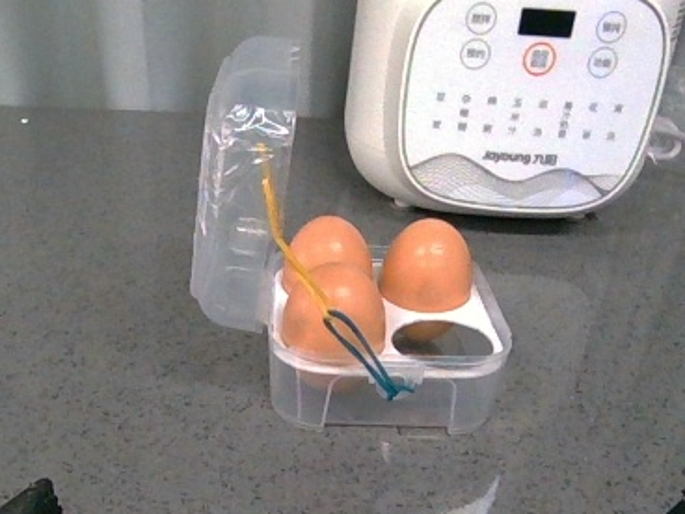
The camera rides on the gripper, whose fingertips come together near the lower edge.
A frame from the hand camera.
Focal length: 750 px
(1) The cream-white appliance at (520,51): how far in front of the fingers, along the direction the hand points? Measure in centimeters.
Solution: About 37.6 cm.
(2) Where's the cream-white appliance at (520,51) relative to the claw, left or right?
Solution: That's right.
